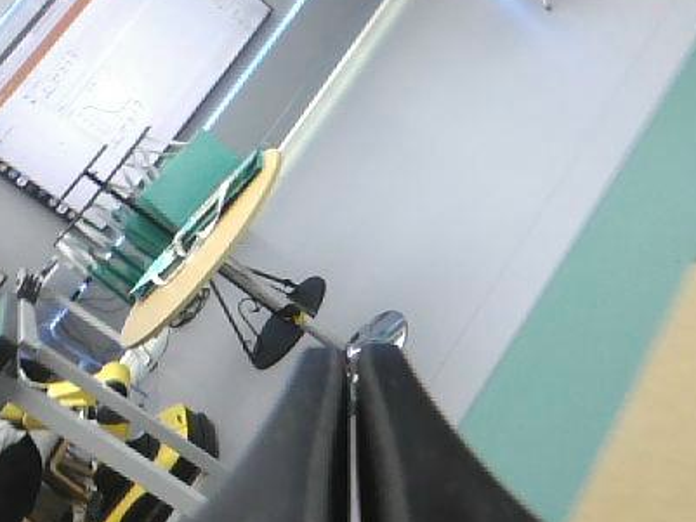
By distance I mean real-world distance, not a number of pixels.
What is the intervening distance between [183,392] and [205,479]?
35.71 inches

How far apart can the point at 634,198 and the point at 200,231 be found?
5.946 feet

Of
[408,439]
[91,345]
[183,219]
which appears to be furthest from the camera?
[91,345]

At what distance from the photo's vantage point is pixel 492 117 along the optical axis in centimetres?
291.9

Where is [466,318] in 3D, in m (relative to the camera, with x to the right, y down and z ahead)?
(0.315, 0.151, 2.317)

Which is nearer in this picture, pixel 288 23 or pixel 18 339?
pixel 18 339

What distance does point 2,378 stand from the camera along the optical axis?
5.470 feet

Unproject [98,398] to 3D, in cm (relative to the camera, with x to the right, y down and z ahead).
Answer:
(-76.0, 41.4, 266.3)

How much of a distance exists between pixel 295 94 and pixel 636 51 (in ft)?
6.300

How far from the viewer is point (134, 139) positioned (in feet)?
12.809

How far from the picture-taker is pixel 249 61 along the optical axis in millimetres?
3979

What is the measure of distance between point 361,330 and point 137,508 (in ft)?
2.932

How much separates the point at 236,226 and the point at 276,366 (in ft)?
3.397

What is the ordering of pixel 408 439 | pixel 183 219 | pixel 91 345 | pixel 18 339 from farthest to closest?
pixel 91 345
pixel 183 219
pixel 18 339
pixel 408 439

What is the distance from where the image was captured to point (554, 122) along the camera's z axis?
257.7cm

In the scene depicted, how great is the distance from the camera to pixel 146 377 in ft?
12.880

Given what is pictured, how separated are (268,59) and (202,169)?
1463 millimetres

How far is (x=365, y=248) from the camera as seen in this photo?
10.038ft

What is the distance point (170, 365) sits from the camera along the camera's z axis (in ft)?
12.874

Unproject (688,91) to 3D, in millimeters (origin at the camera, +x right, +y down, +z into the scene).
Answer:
(302, -152, 760)

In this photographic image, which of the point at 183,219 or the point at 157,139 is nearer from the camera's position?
the point at 183,219

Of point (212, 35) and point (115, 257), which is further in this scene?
point (212, 35)

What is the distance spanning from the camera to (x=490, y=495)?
81 millimetres
